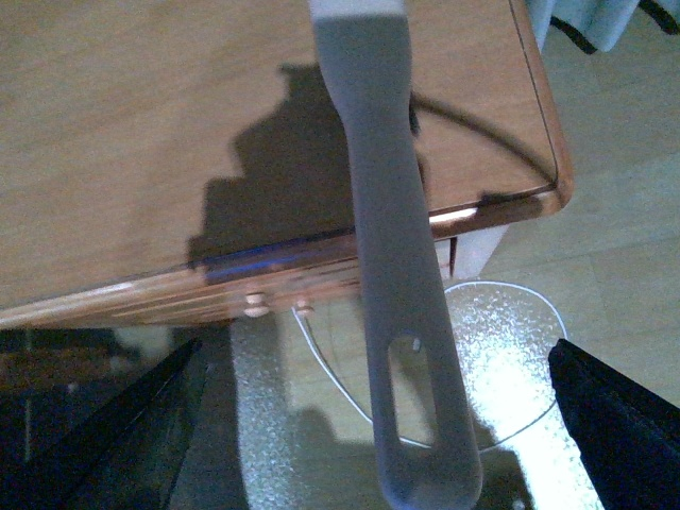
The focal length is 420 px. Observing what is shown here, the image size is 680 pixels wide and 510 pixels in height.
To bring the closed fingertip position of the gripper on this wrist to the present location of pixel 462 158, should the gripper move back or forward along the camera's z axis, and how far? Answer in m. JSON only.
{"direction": "forward", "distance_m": 0.113}

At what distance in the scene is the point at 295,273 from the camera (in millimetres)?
264

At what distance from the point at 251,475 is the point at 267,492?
3.7 centimetres

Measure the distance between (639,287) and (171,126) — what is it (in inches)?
25.61

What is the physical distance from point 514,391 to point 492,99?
20.96 inches

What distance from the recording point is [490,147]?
211 mm

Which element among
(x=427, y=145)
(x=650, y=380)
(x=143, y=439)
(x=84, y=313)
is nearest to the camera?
(x=143, y=439)

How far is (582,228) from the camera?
642 millimetres

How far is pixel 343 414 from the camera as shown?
662mm

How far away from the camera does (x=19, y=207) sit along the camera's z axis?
285mm

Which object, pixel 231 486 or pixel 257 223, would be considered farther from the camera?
pixel 231 486

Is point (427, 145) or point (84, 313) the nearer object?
point (427, 145)

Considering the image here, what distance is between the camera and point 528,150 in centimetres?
20.6

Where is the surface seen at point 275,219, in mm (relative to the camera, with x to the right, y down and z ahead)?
(-36, -23, 236)

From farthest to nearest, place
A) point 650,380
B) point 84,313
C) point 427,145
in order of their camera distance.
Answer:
point 650,380, point 84,313, point 427,145

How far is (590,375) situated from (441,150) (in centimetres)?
15.4

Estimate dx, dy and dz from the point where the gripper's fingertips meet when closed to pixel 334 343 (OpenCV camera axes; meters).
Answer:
(-0.018, 0.113, 0.583)

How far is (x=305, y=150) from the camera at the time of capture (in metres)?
0.238

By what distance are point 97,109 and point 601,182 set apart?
675mm

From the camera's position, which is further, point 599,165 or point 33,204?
point 599,165

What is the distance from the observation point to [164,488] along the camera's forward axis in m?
0.082

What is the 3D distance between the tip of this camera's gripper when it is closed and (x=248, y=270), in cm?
14.9

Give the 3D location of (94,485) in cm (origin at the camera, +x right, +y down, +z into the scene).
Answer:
(-3.7, 3.4, 6.2)

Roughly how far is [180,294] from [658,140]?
0.722 m

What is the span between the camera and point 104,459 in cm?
6.4

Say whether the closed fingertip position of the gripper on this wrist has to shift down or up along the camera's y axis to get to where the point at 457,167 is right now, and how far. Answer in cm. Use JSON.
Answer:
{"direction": "up", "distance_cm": 6.9}

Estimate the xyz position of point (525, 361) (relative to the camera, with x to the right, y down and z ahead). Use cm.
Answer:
(27.8, 15.3, 63.2)
